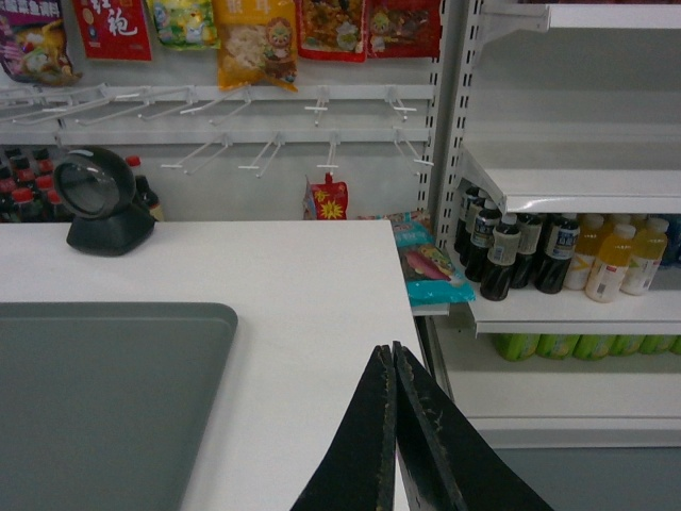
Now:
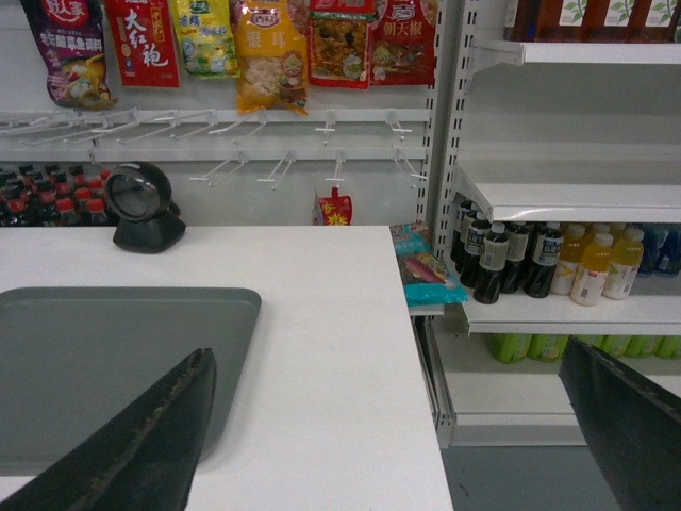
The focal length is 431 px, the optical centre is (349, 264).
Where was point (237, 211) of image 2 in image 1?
[222, 199]
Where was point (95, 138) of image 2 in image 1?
[59, 119]
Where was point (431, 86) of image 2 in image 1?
[435, 59]
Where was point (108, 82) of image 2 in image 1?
[69, 54]
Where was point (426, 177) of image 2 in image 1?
[429, 162]
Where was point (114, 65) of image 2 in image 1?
[75, 34]
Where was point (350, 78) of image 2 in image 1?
[345, 49]
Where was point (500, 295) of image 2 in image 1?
[509, 291]
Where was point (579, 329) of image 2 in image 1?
[593, 329]
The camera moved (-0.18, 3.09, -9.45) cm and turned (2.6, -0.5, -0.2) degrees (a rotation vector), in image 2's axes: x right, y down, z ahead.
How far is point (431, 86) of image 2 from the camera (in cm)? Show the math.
Same point in image 1: (435, 59)
Lens distortion: small
Corrected for the turn = (435, 59) rotated by (-2.6, 0.5, 0.2) degrees = (438, 82)
Parallax in x = 438 - 431 = 7 px, too small to triangulate
Depth ≈ 105.6 cm
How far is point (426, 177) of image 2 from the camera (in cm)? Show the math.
Same point in image 1: (429, 162)
Lens distortion: small
Corrected for the turn = (429, 162) rotated by (-2.6, 0.5, 0.2) degrees = (432, 183)
Parallax in x = 432 - 426 = 6 px, too small to triangulate
Depth ≈ 117.1 cm
